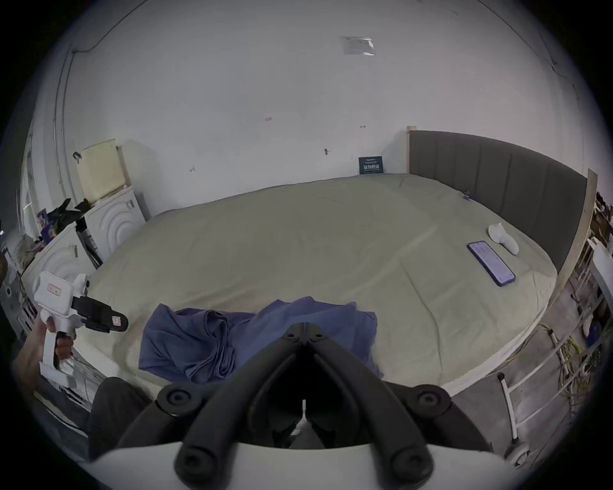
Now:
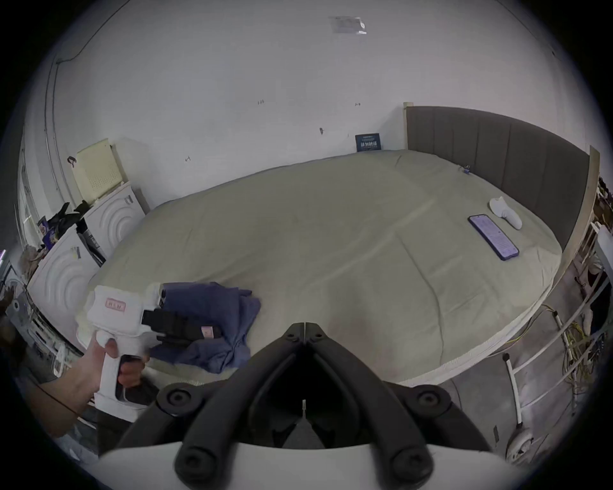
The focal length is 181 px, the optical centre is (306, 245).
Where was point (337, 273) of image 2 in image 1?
[341, 298]
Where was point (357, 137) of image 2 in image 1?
[361, 159]
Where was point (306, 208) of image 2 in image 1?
[310, 231]
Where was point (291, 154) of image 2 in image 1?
[295, 173]
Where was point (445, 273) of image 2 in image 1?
[445, 300]
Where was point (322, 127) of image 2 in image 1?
[327, 148]
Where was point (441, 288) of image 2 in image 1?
[440, 315]
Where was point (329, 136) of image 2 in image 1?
[333, 157]
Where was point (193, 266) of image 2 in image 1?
[194, 281]
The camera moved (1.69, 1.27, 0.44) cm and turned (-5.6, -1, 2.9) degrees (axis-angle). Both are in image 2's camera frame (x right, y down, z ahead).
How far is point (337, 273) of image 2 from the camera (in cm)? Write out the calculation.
In image 1: (341, 298)
Lens distortion: small
Corrected for the turn = (341, 298) rotated by (5.6, 1, -2.9) degrees = (346, 278)
Parallax in x = 346 - 337 = 9 px, too small to triangulate
Estimated depth ≈ 32.5 cm
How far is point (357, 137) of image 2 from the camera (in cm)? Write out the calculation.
In image 1: (361, 159)
Lens distortion: too large to triangulate
Estimated depth ≈ 106.0 cm
